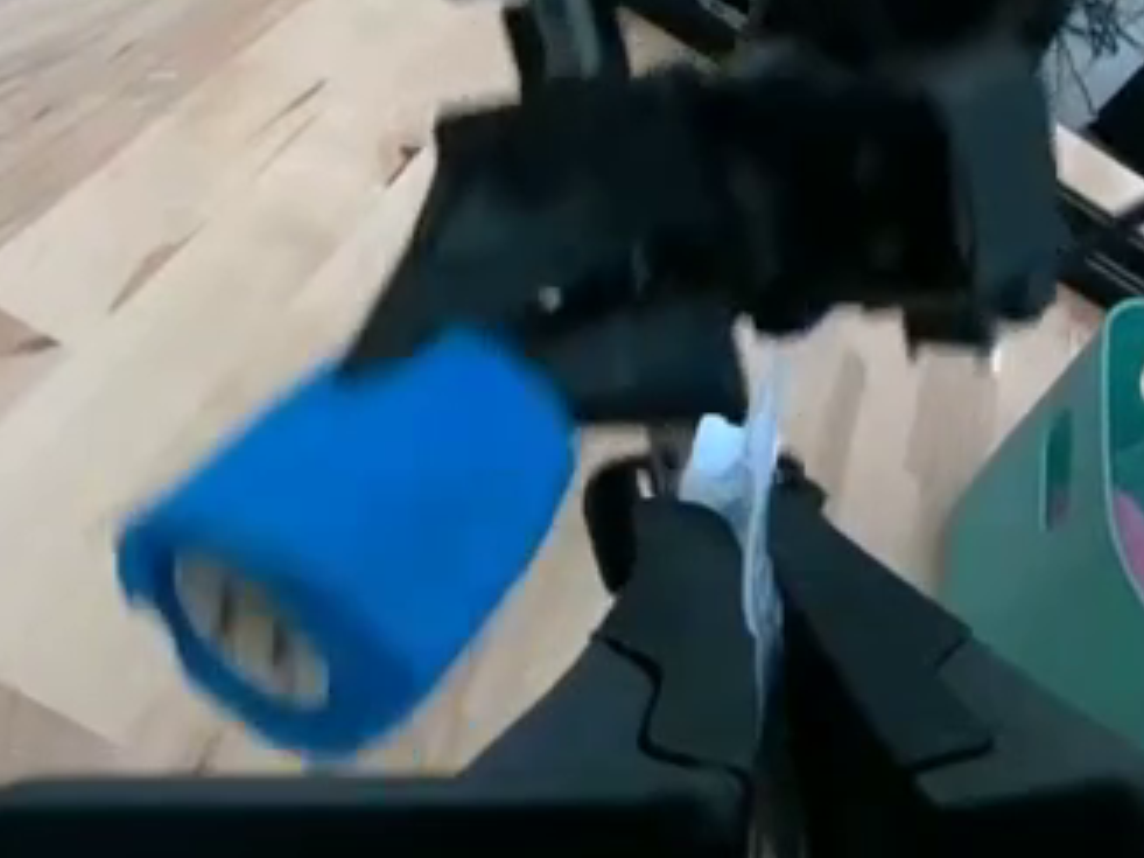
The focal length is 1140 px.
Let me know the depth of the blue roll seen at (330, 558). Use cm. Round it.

15 centimetres

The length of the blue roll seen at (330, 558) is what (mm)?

73 millimetres

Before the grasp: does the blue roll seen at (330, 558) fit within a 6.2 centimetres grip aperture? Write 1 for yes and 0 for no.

1

